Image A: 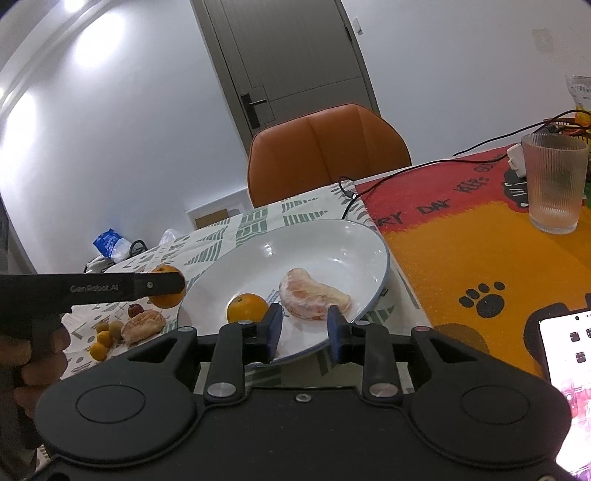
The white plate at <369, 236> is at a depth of 10 inches.
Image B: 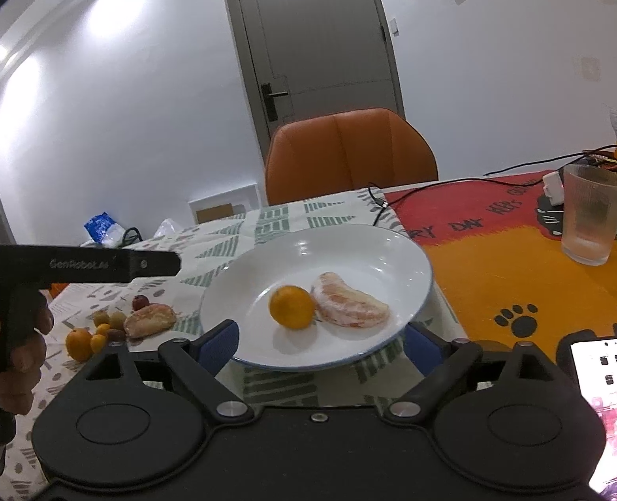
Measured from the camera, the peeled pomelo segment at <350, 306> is 9 inches away.
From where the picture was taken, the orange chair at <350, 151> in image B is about 32 inches away.
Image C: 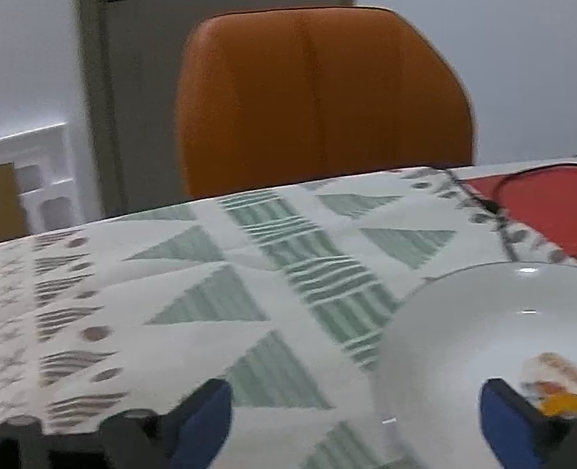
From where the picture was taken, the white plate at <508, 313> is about 12 inches away.
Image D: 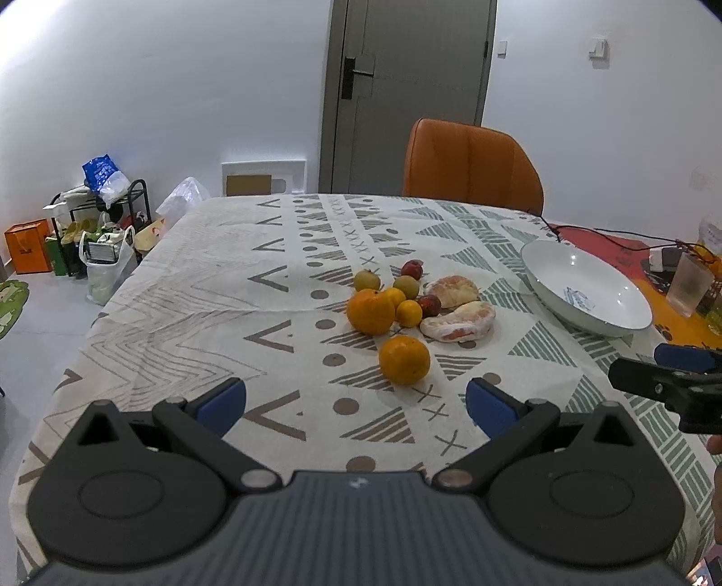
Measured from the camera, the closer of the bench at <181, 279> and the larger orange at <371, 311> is the larger orange.
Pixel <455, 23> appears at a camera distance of 51 inches.
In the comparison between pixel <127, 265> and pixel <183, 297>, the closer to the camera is pixel <183, 297>.
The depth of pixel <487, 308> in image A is 7 inches.
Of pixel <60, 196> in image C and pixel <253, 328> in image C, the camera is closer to pixel <253, 328> in image C.
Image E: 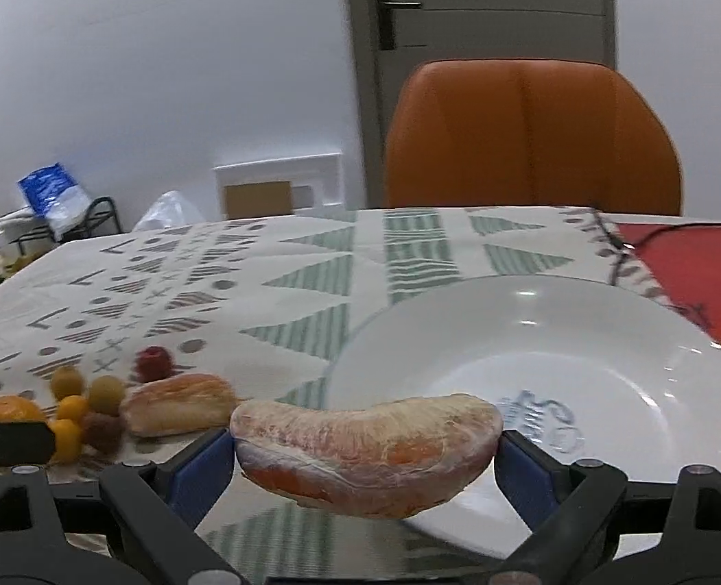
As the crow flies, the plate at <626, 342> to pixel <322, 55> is 62 inches.
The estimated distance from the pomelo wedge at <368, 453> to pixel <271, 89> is 68 inches.
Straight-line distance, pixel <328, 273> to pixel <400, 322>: 6 inches.
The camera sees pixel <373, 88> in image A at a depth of 59 inches.
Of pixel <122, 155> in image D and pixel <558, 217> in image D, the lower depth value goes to pixel <558, 217> in image D.
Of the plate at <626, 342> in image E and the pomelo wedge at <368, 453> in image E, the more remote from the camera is the plate.
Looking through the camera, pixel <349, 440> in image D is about 8 inches away.
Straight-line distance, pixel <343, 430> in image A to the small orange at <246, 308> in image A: 7 inches.
